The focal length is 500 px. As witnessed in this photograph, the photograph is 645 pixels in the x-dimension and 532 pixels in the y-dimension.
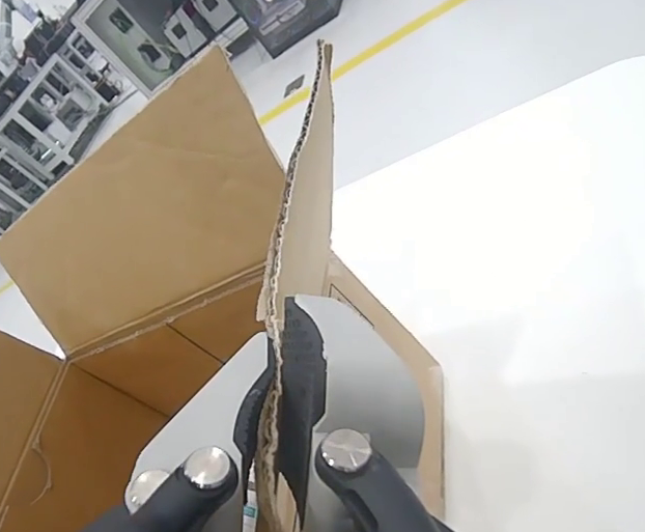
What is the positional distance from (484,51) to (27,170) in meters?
4.41

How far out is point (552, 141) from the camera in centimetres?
46.1

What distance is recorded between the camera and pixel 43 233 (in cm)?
39.3

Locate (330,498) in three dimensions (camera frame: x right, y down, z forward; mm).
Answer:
(1, 39, 79)

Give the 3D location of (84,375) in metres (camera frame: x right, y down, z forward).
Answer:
(-0.233, 0.106, 0.452)

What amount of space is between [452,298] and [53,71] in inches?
222.09

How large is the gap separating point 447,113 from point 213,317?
5.300 feet

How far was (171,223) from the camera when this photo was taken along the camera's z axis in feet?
1.10

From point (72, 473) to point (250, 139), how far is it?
34.1 centimetres

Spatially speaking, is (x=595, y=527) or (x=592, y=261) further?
(x=592, y=261)

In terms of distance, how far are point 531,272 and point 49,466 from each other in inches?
17.17

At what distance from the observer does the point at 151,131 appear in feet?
1.03

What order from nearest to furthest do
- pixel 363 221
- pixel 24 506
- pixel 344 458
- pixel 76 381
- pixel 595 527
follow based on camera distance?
pixel 344 458 < pixel 595 527 < pixel 24 506 < pixel 76 381 < pixel 363 221

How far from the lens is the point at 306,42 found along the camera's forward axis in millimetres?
2983

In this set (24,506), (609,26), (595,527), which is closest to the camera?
(595,527)

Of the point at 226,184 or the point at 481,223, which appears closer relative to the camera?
the point at 226,184

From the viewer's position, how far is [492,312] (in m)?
0.40

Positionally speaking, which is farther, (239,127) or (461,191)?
(461,191)

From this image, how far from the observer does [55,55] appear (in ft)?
15.70

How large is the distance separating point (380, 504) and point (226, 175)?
0.26 metres

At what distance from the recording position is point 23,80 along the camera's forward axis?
4.72 meters

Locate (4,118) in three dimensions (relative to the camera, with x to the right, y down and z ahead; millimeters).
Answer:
(-2977, -1371, 4543)

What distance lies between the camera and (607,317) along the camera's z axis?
344 mm
